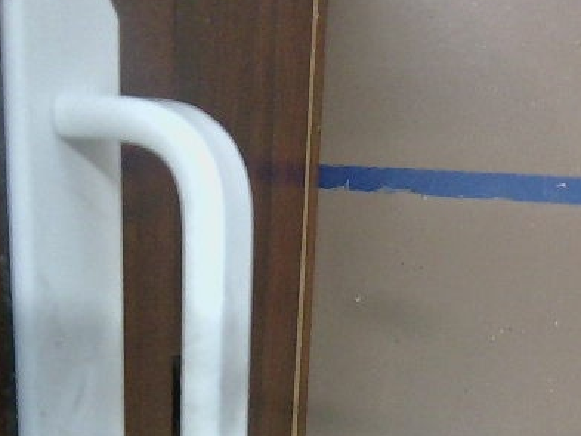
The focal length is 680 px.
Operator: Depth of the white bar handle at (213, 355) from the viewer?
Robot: 0.112 metres
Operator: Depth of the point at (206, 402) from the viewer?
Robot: 0.113 metres
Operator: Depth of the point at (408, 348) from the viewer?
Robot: 0.267 metres
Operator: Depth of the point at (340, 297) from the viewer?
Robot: 0.275 metres
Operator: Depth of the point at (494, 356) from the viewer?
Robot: 0.256 metres
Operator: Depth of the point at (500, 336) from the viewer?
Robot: 0.254 metres
